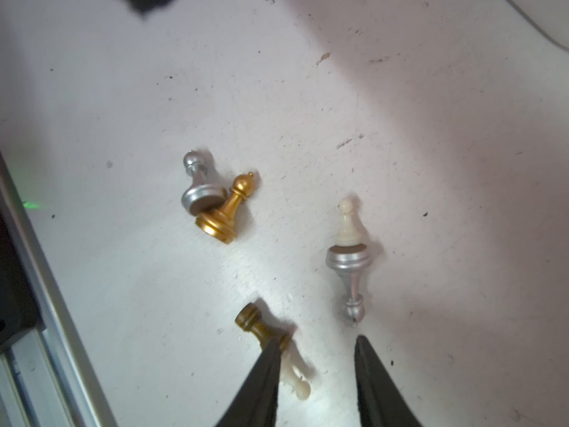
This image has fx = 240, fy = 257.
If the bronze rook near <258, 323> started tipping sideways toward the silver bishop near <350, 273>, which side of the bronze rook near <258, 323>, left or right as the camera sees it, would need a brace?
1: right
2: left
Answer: 1
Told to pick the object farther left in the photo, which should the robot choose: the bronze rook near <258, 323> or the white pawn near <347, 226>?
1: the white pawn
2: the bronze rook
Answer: 2
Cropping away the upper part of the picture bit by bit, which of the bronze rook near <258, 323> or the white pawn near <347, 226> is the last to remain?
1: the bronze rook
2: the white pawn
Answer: 1
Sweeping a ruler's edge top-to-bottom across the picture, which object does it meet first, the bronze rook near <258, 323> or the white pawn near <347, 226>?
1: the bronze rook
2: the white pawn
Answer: 2
